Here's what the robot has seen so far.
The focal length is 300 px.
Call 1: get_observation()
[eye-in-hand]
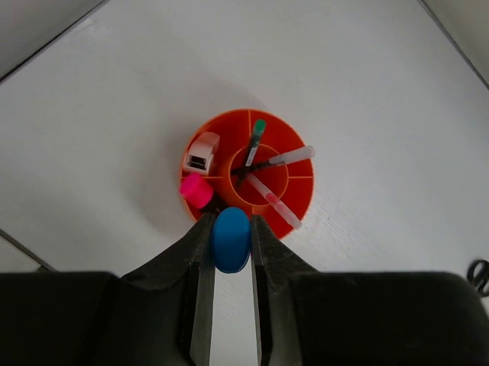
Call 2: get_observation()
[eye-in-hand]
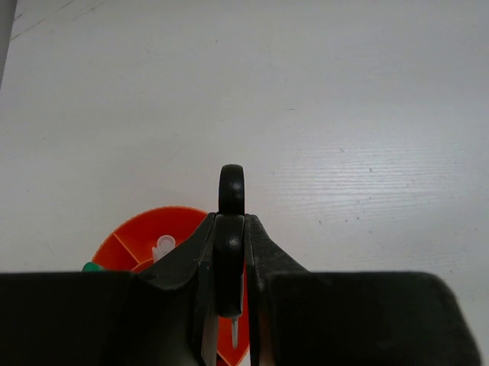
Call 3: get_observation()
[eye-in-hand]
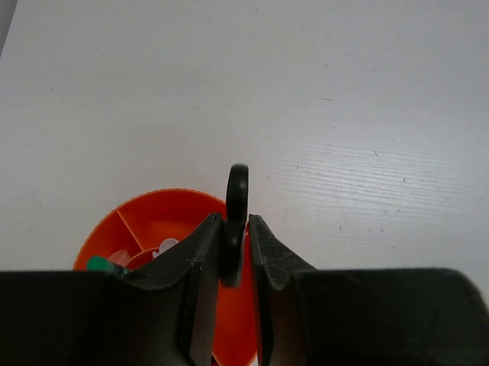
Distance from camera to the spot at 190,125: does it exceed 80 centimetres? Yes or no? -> No
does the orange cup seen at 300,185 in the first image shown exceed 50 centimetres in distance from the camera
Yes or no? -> No
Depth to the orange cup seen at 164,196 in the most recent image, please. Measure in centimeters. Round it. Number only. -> 23
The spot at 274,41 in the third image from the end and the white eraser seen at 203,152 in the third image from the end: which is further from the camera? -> spot at 274,41 in the third image from the end
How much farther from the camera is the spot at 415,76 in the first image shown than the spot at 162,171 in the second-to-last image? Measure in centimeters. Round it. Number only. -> 15
